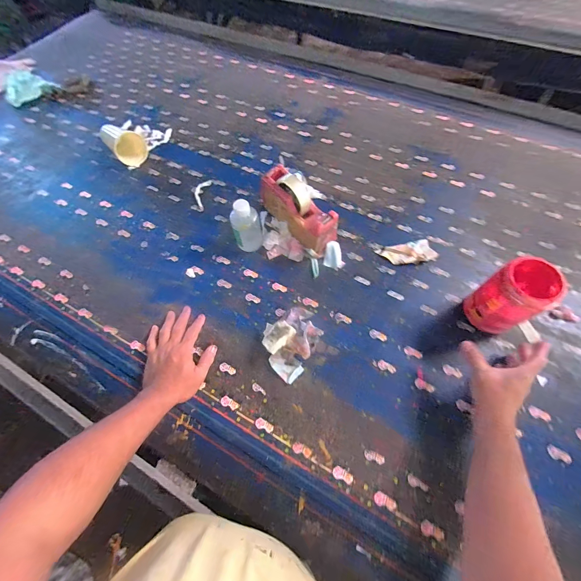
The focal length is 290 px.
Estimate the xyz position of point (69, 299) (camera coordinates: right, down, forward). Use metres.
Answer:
(-0.503, 0.021, 0.661)

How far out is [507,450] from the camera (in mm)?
395

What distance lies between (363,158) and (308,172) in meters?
0.169

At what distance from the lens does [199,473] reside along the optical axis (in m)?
0.509

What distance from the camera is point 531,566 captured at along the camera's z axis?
1.074 ft

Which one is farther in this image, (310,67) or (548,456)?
(310,67)

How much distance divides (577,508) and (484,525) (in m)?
0.233

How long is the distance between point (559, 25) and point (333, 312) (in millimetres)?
1681

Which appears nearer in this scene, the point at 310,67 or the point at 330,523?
the point at 330,523

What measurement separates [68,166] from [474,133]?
1223 mm

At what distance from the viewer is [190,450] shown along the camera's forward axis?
20.45 inches

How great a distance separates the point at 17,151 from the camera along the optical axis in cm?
92.3

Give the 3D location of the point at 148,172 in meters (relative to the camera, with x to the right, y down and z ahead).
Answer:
(-0.412, -0.341, 0.846)

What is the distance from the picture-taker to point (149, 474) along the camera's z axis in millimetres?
508

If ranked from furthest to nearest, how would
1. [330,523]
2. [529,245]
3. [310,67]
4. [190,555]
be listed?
[310,67] → [529,245] → [330,523] → [190,555]

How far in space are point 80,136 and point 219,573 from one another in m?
1.193

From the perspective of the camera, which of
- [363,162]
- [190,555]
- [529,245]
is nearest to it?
[190,555]

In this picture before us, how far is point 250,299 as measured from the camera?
0.637 metres

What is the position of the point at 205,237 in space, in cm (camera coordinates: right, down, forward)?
(-21.2, -13.2, 72.4)

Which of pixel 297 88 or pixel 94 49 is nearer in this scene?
pixel 297 88

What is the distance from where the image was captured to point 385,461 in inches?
19.39

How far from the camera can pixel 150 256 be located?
2.299 ft

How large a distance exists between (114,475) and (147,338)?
0.256m
